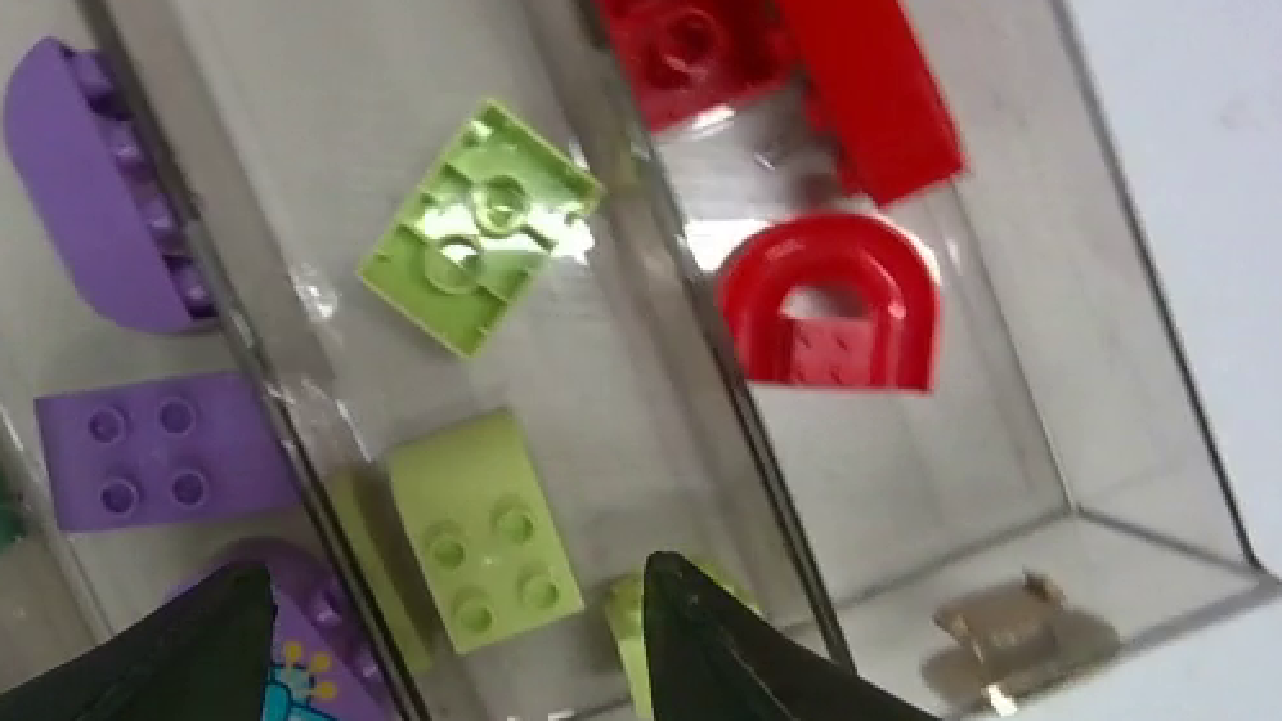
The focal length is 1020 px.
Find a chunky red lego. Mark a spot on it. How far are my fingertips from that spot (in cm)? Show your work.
Where the fingertips would meet: pixel (456, 579), depth ≈ 14.9 cm
Chunky red lego: pixel (855, 258), depth ≈ 21.9 cm
Forward = object depth - fingertip depth = 21.9 - 14.9 = 7.0 cm
Right of the fingertips ≈ 8.4 cm
Down from the fingertips ≈ -6.0 cm
Straight-line distance = √(forward² + right² + down²) = √(7.0² + 8.4² + (-6.0)²) = 12.5 cm
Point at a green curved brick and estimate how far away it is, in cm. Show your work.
Location: (472, 505)
Opposite edges: (445, 433), (519, 631)
Size in pixels = √((519 - 445)² + (631 - 433)²) = 211 px
Real size ≈ 4.7 cm
Depth = focal length × real size / size in pixels = 1020 × 4.7 / 211 = 22.7 cm
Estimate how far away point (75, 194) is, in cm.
20.3
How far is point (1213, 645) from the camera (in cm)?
25.4
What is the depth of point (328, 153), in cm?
23.6
